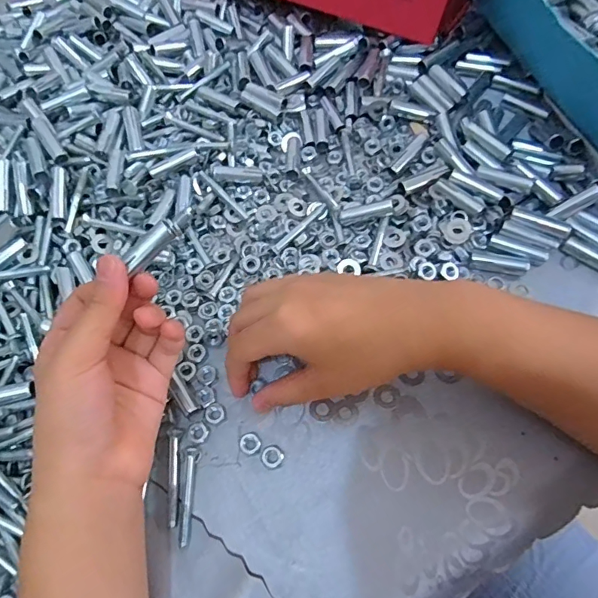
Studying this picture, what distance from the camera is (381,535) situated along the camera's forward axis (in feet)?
0.867

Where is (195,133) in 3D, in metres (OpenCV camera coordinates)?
(-0.086, -0.135, 0.388)

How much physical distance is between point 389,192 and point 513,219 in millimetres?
89

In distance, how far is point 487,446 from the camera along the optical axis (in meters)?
0.286

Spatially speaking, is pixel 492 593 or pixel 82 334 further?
pixel 492 593

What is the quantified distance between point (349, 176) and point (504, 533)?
0.267m

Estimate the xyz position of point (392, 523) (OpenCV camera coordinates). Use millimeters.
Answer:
(53, 129, 267)

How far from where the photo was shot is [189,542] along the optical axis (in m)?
0.265

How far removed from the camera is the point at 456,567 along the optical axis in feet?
0.848

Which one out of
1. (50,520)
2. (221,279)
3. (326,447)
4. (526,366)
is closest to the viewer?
(50,520)

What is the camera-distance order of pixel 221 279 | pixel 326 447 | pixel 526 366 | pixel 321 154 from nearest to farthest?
pixel 526 366 < pixel 326 447 < pixel 221 279 < pixel 321 154

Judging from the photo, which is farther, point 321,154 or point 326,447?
point 321,154

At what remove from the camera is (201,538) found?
0.873 feet

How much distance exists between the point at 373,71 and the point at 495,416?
0.306 meters

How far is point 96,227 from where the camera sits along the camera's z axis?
0.350 meters

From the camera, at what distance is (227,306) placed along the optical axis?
331 millimetres

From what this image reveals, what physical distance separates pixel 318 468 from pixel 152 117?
0.991ft

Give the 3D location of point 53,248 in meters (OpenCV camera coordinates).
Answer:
(-0.181, -0.037, 0.339)

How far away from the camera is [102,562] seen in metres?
0.208

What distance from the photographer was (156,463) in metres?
0.289

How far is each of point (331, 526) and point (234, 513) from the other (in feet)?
0.188

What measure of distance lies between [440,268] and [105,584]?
269 millimetres

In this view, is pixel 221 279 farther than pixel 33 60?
No
